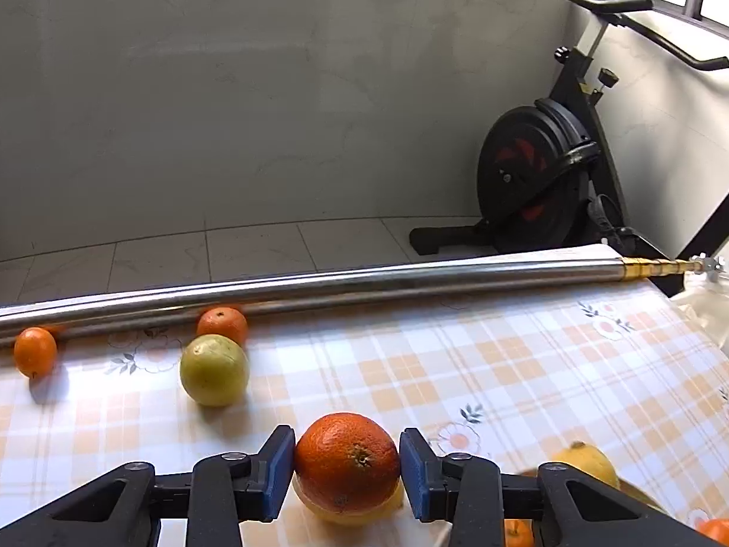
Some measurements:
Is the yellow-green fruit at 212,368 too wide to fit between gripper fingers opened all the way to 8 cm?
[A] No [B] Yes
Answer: A
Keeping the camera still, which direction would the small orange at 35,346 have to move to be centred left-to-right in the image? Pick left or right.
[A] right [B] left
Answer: A
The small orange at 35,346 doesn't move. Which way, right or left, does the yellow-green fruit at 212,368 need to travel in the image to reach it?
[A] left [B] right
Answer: A
